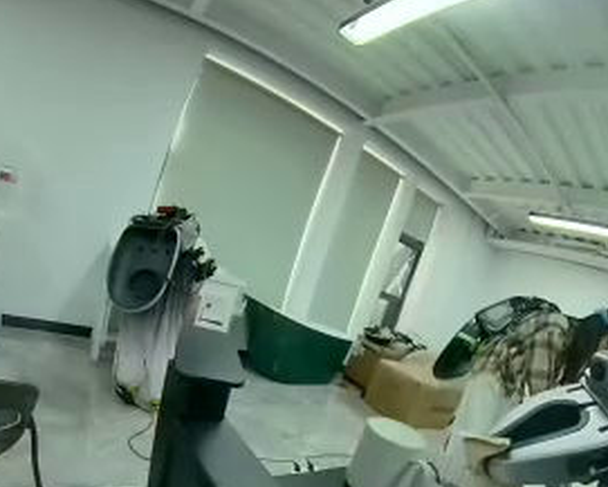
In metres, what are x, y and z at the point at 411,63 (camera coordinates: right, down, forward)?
(0.836, -1.515, 2.749)

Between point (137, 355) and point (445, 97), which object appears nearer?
point (137, 355)

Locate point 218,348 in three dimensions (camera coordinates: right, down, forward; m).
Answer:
(-0.063, 0.073, 0.234)

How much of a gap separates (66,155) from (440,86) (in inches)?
117.93

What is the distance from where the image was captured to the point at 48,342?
2162 millimetres

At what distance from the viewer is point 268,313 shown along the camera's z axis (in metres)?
2.786

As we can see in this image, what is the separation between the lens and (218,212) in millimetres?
3146

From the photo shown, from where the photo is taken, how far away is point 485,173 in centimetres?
397.5

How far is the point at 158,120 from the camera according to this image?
276.5cm

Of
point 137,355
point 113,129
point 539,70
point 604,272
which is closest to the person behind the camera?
point 137,355

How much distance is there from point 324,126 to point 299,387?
2.621 m

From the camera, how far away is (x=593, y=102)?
183.5cm

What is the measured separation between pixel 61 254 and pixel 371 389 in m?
2.902

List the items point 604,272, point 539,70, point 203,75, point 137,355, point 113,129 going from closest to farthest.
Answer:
1. point 137,355
2. point 539,70
3. point 113,129
4. point 203,75
5. point 604,272

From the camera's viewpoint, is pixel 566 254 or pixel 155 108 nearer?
pixel 155 108

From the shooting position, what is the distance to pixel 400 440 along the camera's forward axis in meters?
0.347

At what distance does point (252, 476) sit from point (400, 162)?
4.234 meters

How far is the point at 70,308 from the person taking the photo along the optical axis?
2450mm

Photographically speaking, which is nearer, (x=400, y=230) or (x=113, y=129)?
(x=113, y=129)

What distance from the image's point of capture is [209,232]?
311.6 cm

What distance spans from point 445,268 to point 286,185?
2646 mm

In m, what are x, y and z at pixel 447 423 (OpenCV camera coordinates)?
(1.385, 1.645, 2.720)

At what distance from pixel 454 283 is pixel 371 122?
2683 mm
